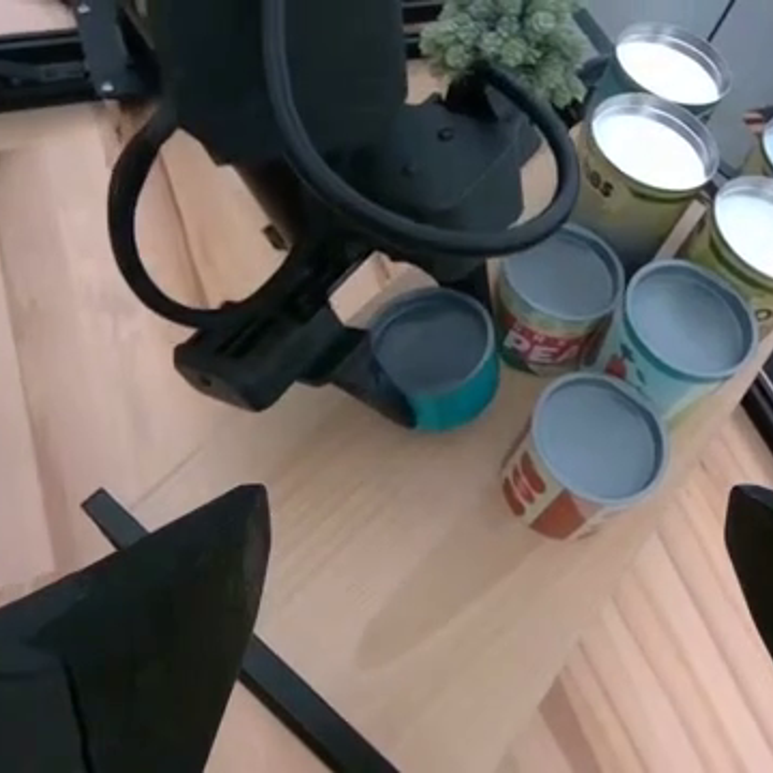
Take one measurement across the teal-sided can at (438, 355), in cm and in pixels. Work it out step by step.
Real size ≈ 7.0 cm
Opposite edges: (408, 295), (471, 420)
Size in the image = sqrt((471 - 408)^2 + (420 - 295)^2) = 140 px
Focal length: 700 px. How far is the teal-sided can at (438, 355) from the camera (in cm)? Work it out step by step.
Depth = focal length * real size / size in the image = 700 * 7.0 / 140 = 35.0 cm
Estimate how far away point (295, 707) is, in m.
0.26
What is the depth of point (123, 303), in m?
0.53
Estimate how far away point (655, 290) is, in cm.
32.7
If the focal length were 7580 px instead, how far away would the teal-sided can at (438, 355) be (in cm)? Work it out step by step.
Depth = focal length * real size / size in the image = 7580 * 7.0 / 140 = 379.0 cm
